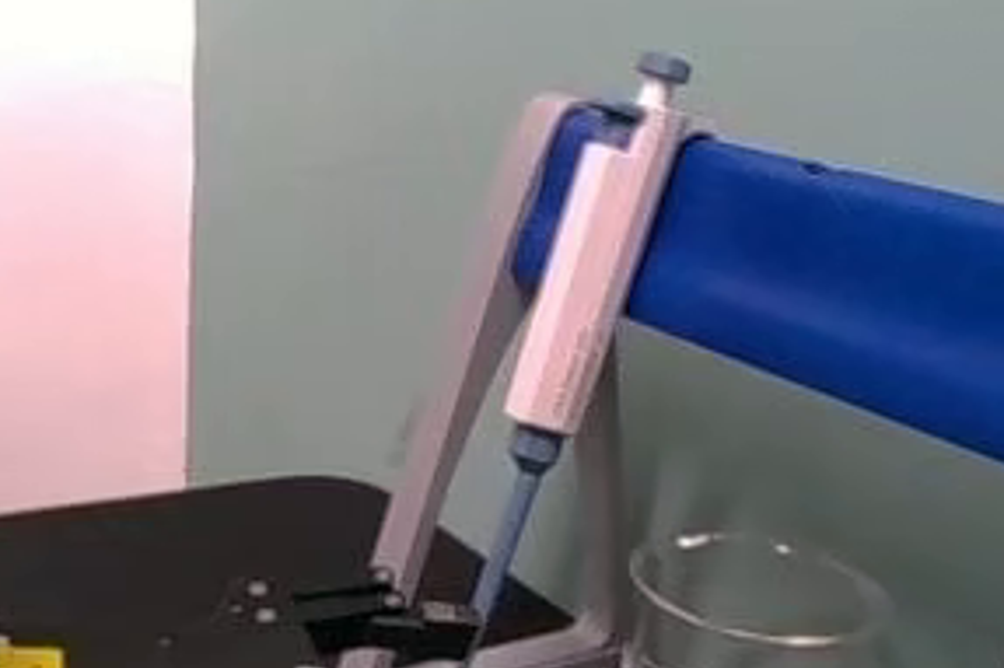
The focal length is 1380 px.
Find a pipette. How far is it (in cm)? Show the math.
Location: (610, 197)
Edge pixels: (527, 325), (606, 352)
Span in pixels = √((606 − 527)² + (352 − 325)²) = 83 px
Physical span ≈ 3.0 cm
Distance = focal length × physical span / span in pixels = 1380 × 3.0 / 83 = 49.9 cm
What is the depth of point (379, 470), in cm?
88.1
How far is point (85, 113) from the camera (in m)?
0.993
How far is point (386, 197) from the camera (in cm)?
82.7
